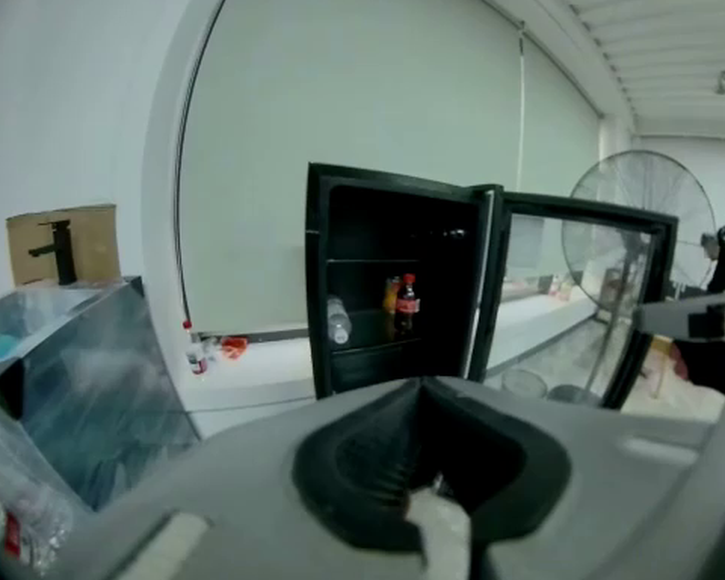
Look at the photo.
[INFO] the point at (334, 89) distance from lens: 75 cm
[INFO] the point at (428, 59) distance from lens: 78 cm
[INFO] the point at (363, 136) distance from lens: 85 cm
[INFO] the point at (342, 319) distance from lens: 61 cm
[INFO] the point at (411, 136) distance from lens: 91 cm
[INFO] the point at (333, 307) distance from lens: 64 cm
